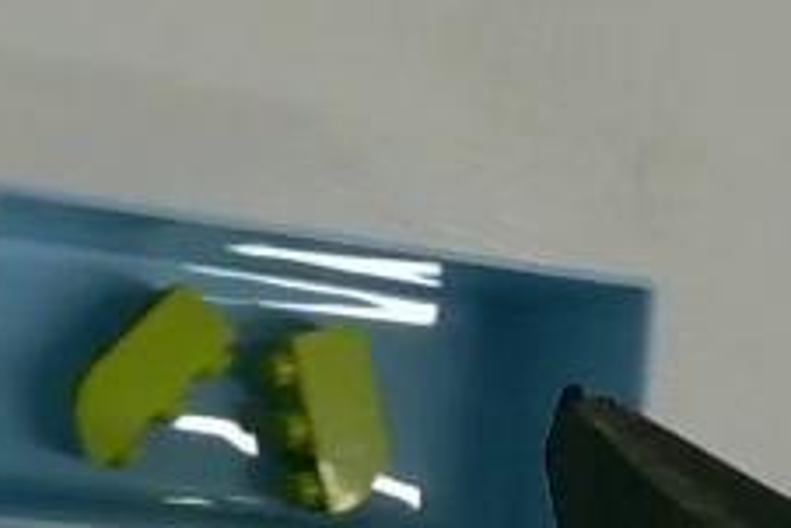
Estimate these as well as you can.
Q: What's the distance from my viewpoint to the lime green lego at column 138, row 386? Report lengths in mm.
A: 338
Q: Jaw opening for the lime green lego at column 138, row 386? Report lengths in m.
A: 0.025
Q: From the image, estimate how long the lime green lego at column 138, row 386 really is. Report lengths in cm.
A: 4.6
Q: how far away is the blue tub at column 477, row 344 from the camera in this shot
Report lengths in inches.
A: 15.6
